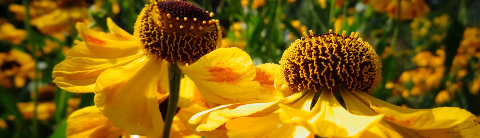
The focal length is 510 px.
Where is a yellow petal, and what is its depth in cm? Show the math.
Location: (238, 111)
Edge pixels: (189, 123), (304, 95)
Size in pixels = √((304 - 189)² + (123 - 95)²) = 118 px
Actual size ≈ 2.0 cm
Distance = focal length × actual size / size in pixels = 510 × 2.0 / 118 = 8.6 cm
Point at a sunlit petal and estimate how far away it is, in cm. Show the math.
Location: (225, 76)
Edge pixels: (180, 66), (270, 95)
Size in pixels = √((270 - 180)² + (95 - 66)²) = 95 px
Actual size ≈ 1.8 cm
Distance = focal length × actual size / size in pixels = 510 × 1.8 / 95 = 9.7 cm
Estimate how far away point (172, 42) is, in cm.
11.0
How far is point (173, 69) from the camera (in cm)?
10.9
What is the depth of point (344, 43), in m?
0.10
